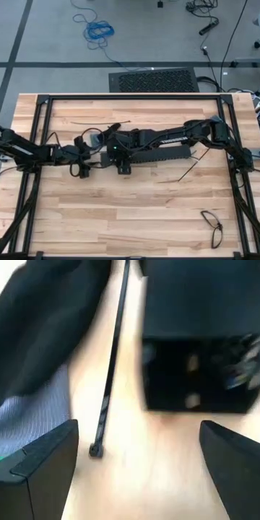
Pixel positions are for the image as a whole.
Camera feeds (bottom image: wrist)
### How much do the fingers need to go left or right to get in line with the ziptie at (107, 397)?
1.7 centimetres to the left

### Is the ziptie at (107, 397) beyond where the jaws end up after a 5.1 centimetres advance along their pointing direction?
no

